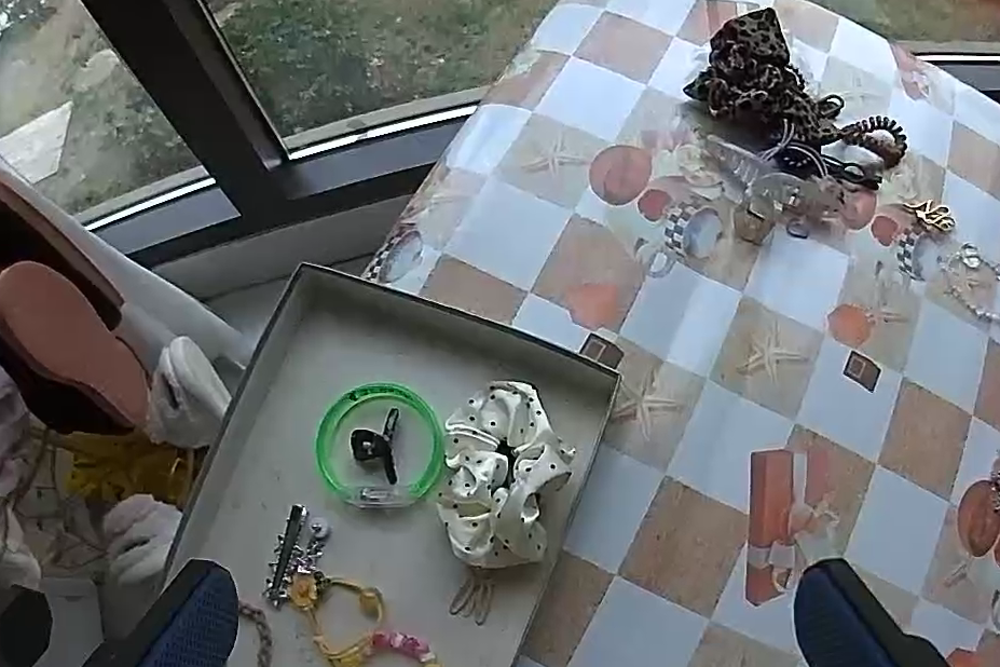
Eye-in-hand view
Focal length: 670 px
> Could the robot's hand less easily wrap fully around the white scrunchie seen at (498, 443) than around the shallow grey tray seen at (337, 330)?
No.
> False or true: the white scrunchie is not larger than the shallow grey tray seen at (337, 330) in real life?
True.
